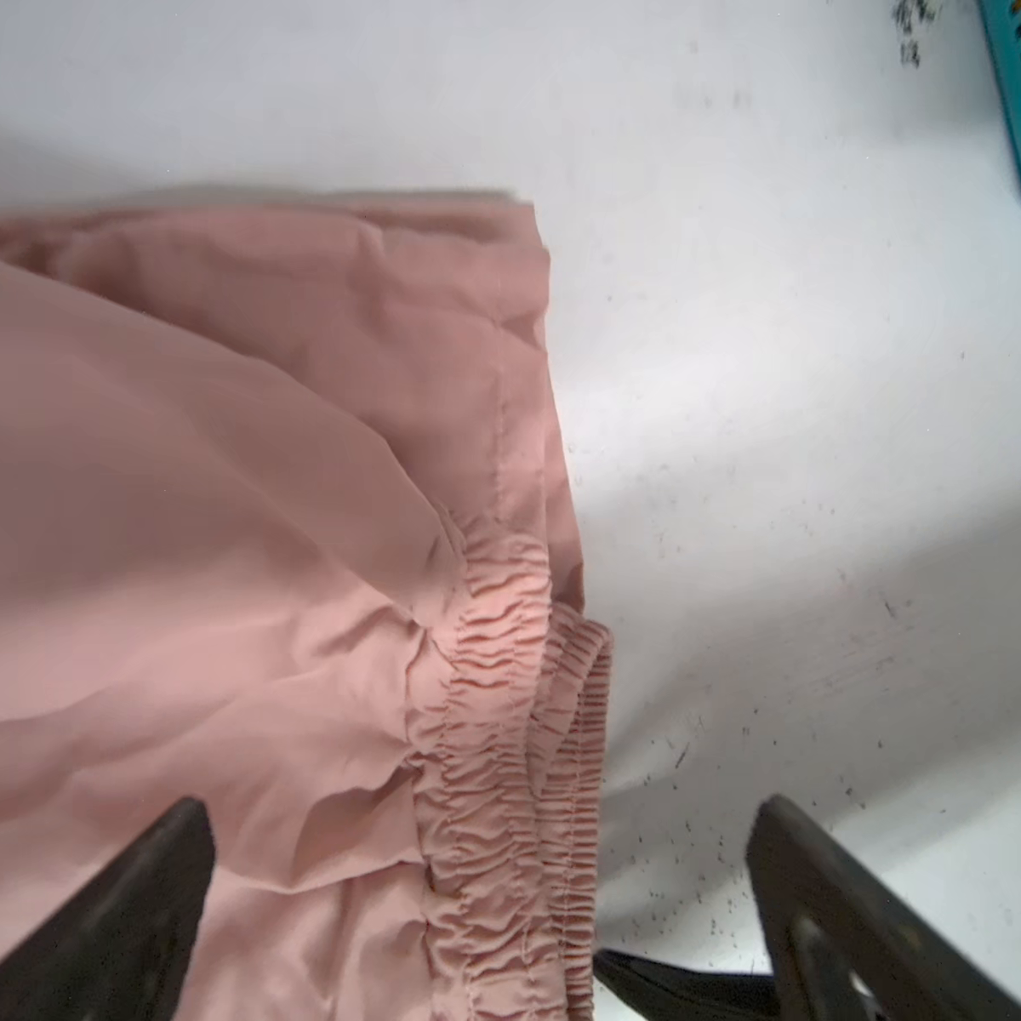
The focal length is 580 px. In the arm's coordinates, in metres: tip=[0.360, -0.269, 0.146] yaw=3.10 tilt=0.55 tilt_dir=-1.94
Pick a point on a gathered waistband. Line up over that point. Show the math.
Gathered waistband: pixel (494, 706)
Where the gripper would land: (413, 678)
Gap right in the picture ≈ 0.026 m
Gap up in the picture ≈ -0.009 m
Picture right, in the arm's axes = (cos(yaw), sin(yaw)) = (cos(3.10), sin(3.10)) = (-0.999, 0.042)
Picture up, in the arm's axes = (-sin(yaw), cos(yaw)) = (-0.042, -0.999)
Move = gap right × picture right + gap up × picture up = 0.026 × (-0.999, 0.042) + (-0.009) × (-0.042, -0.999) = (-0.026, 0.010) m
Target = tip + move = (0.360, -0.269) + (-0.026, 0.010) = (0.334, -0.259) m
Distance to move = √((-0.026)² + 0.010²) = 0.028 m
Lined up to begin with (within 0.02 m)? 0.028 ≥ 0.02, so no
